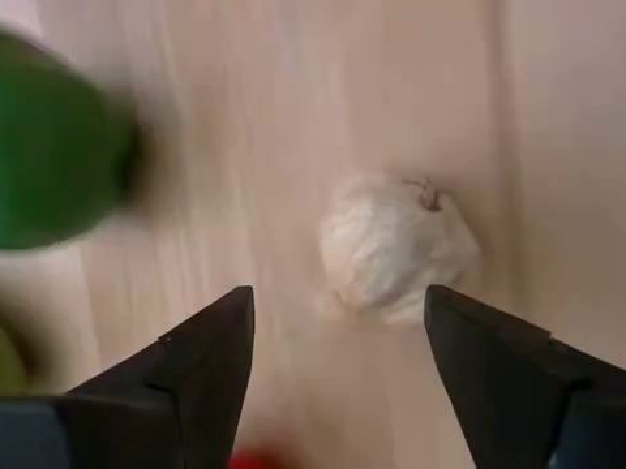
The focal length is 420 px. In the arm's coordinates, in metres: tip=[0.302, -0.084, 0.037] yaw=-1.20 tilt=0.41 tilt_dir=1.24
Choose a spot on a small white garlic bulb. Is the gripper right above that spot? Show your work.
Small white garlic bulb: pixel (399, 248)
Where the gripper would land: (355, 295)
Gap right in the picture ≈ 0.013 m
Gap up in the picture ≈ 0.015 m
Picture right, in the arm's axes = (cos(yaw), sin(yaw)) = (cos(-1.20), sin(-1.20)) = (0.362, -0.932)
Picture up, in the arm's axes = (-sin(yaw), cos(yaw)) = (0.932, 0.362)
Move = gap right × picture right + gap up × picture up = 0.013 × (0.362, -0.932) + 0.015 × (0.932, 0.362) = (0.019, -0.007) m
Target = tip + move = (0.302, -0.084) + (0.019, -0.007) = (0.321, -0.091) m
Length of the move = √(0.019² + (-0.007)²) = 0.02025 m
Lined up (within 0.02 m)? 0.02025 ≥ 0.02, so no
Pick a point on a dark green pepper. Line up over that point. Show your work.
Dark green pepper: pixel (5, 136)
Where the gripper would land: (355, 295)
Gap right in the picture ≈ -0.102 m
Gap up in the picture ≈ 0.049 m
Picture right, in the arm's axes = (cos(yaw), sin(yaw)) = (cos(-1.20), sin(-1.20)) = (0.362, -0.932)
Picture up, in the arm's axes = (-sin(yaw), cos(yaw)) = (0.932, 0.362)
Move = gap right × picture right + gap up × picture up = -0.102 × (0.362, -0.932) + 0.049 × (0.932, 0.362) = (0.009, 0.113) m
Target = tip + move = (0.302, -0.084) + (0.009, 0.113) = (0.311, 0.029) m
Length of the move = √(0.009² + 0.113²) = 0.113 m
Lined up before moving (within 0.02 m)? 0.113 ≥ 0.02, so no
